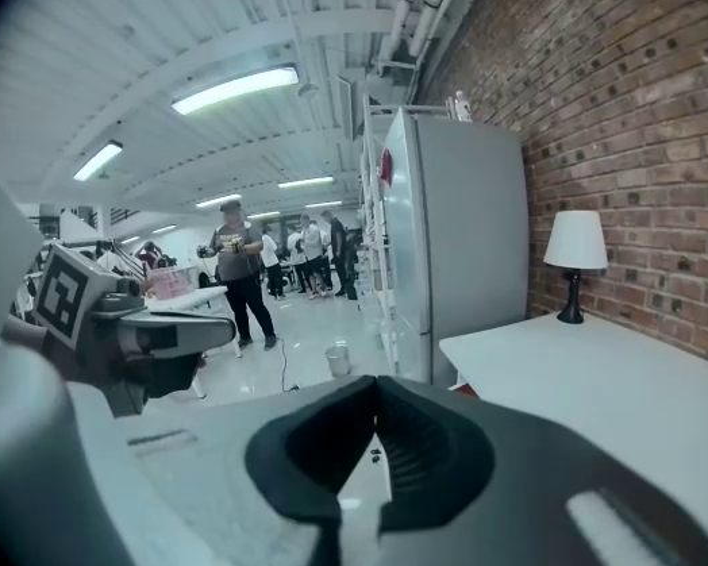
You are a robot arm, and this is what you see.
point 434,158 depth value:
61cm.
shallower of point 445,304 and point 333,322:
Point 445,304.
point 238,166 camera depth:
328cm.
